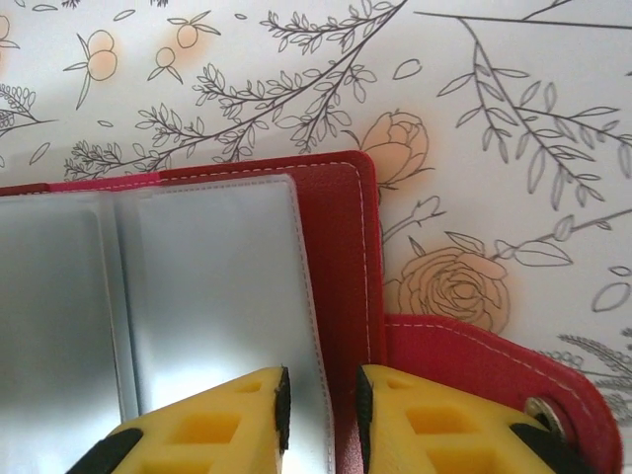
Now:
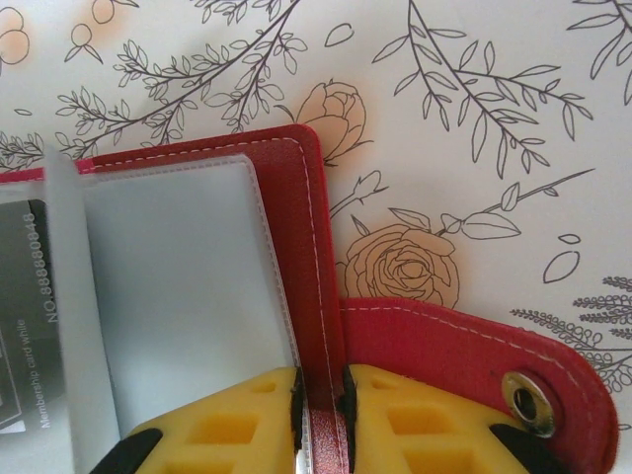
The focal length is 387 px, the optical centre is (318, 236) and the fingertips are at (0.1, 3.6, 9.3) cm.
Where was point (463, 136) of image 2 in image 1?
[521, 169]
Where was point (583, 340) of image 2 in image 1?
[629, 369]
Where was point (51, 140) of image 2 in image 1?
[129, 150]
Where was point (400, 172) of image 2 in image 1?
[458, 198]
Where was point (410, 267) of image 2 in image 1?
[462, 288]
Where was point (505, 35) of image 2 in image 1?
[566, 77]
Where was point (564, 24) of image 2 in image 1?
[624, 70]
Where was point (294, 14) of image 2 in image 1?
[366, 48]
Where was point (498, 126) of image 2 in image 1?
[555, 161]
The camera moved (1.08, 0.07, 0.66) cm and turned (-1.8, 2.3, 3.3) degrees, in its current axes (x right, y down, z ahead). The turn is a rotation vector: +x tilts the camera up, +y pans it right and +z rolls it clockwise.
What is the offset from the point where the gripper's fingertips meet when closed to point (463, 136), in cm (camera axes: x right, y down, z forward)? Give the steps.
In image 1: (521, 169)
Lens distortion: small
Without the rotation = (521, 169) rotated by (1.8, -2.3, -3.3) degrees = (498, 147)
Disparity in x = 498 - 463 = 35 px
Pixels from centre = 498 - 318 = 180 px
Depth = (focal length * move right - pixels from centre * move ahead) / disparity = (387 * 1.08 - 180 * 0.66) / 35 = (417.96 - 118.8) / 35 = 299.16 / 35 = 8.5 cm
Right of the camera = (x - centre x) * depth / focal length = (463 - 318) * 8.5 / 387 = 3.2 cm
Down from the camera = (y - centre y) * depth / focal length = (136 - 236) * 8.5 / 387 = -2.2 cm
Offset = (right, down, depth) - fingertips = (3.2, -2.2, 8.5) - (0.1, 3.6, 9.3) = (3.1, -5.8, -0.8) cm
Between the fingers? no
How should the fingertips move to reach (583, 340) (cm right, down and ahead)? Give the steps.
In image 1: (629, 369)
Lens distortion: small
Without the rotation = (629, 369) rotated by (1.8, -2.3, -3.3) degrees = (608, 335)
Disparity in x = 608 - 583 = 25 px
Pixels from centre = 608 - 318 = 290 px
Depth = (focal length * move right - pixels from centre * move ahead) / disparity = (387 * 1.08 - 290 * 0.66) / 25 = (417.96 - 191.4) / 25 = 226.56 / 25 = 9.1 cm
Right of the camera = (x - centre x) * depth / focal length = (583 - 318) * 9.1 / 387 = 6.2 cm
Down from the camera = (y - centre y) * depth / focal length = (340 - 236) * 9.1 / 387 = 2.4 cm
Offset = (right, down, depth) - fingertips = (6.2, 2.4, 9.1) - (0.1, 3.6, 9.3) = (6.1, -1.2, -0.2) cm
Between the fingers? no
